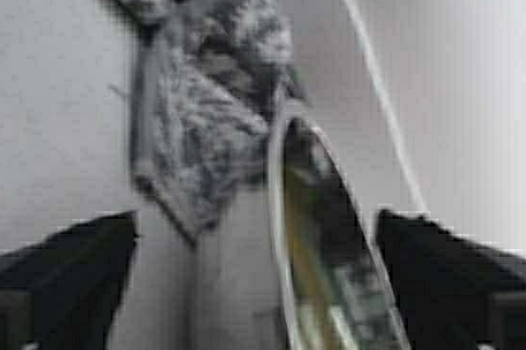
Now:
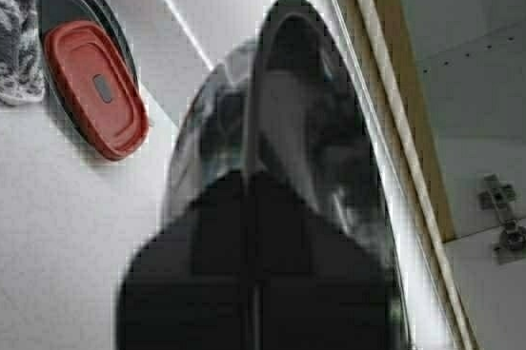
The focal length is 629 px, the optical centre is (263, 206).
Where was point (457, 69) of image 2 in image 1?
out of view
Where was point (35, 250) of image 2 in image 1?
out of view
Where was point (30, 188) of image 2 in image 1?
out of view
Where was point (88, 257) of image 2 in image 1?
out of view
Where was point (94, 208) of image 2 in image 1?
out of view
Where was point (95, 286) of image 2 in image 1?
out of view
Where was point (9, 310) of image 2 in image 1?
out of view
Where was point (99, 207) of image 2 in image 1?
out of view
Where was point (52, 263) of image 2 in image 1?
out of view
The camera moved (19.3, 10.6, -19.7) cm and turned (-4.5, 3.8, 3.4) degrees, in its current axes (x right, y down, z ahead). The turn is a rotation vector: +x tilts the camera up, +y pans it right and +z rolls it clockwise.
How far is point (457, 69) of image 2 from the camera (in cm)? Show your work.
Same point in image 1: out of view, so can't triangulate
Depth by eye ≈ 80.2 cm
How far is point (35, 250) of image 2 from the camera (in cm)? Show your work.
Same point in image 1: out of view, so can't triangulate
Depth by eye ≈ 41.3 cm
